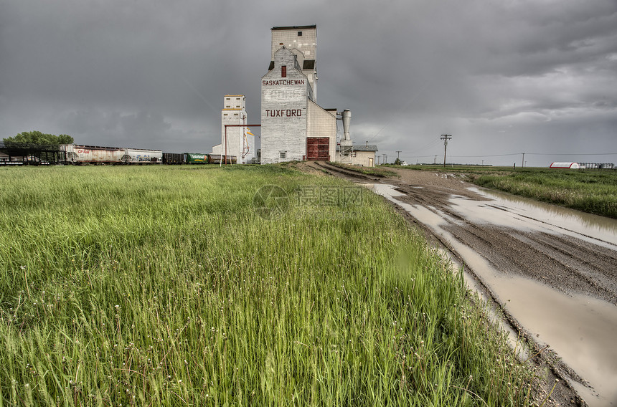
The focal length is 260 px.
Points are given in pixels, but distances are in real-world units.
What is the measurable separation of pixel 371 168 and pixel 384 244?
25.8 metres

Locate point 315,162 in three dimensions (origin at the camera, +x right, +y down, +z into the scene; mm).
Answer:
(902, -5460, 34250)

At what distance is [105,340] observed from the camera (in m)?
1.97

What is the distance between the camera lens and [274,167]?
1145 inches

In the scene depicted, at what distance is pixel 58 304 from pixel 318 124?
36971mm

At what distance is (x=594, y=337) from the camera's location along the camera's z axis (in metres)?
2.79

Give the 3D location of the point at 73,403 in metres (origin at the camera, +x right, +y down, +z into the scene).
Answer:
(-1.34, 1.14, 1.48)

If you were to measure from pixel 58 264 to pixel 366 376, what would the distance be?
4.51 meters

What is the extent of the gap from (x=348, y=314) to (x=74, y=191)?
10609mm

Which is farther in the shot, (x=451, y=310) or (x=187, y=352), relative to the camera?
(x=451, y=310)

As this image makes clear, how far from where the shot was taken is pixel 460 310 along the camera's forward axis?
9.06 feet

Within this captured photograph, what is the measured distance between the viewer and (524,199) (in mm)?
13234

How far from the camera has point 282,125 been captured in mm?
36562

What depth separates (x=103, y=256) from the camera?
4.02 metres

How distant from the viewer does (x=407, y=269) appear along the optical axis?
11.1ft

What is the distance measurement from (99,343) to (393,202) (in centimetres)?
1070

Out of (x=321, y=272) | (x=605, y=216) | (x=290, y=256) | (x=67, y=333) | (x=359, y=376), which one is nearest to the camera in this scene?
(x=359, y=376)

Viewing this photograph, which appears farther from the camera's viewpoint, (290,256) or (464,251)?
(464,251)

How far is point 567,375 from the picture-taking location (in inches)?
90.2

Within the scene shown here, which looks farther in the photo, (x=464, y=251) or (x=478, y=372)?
(x=464, y=251)

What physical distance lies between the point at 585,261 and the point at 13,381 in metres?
7.52

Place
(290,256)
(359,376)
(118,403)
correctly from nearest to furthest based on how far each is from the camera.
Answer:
(118,403), (359,376), (290,256)

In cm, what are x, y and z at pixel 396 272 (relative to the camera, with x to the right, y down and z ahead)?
(113, 89, 334)
